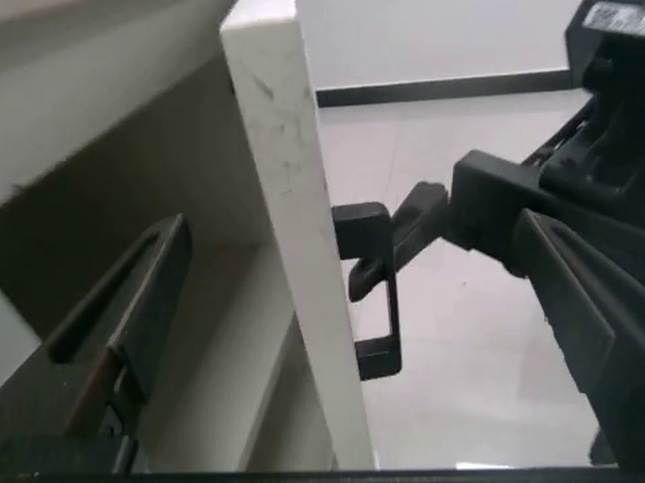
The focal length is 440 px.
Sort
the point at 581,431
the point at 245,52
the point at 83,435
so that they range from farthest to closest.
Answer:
the point at 581,431
the point at 245,52
the point at 83,435

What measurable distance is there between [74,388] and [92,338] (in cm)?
1.3

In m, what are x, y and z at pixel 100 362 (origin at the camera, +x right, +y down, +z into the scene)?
(-0.040, 0.022, 0.077)

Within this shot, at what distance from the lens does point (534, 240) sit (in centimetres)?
11.6

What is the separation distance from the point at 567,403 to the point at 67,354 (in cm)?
85.5

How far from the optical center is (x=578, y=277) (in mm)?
97

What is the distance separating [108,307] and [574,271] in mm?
102

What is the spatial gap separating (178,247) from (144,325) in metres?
0.03

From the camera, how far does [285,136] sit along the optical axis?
0.328 ft

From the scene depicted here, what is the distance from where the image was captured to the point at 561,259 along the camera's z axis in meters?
0.10

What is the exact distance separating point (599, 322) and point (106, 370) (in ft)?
0.31

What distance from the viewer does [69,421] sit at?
67 millimetres

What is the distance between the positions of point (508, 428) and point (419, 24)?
125.4 centimetres

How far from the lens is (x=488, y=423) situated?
2.493ft

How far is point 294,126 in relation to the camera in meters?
0.10

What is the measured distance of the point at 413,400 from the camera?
0.77 meters

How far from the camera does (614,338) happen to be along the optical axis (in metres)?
0.08

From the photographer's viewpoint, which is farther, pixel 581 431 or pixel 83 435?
pixel 581 431

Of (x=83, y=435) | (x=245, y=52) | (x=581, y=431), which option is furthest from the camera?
(x=581, y=431)

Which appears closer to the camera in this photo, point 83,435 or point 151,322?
point 83,435

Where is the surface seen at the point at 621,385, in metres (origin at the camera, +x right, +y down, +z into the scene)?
(0.056, 0.027, 0.082)

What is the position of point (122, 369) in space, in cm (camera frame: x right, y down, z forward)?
(-3.9, 2.5, 8.4)
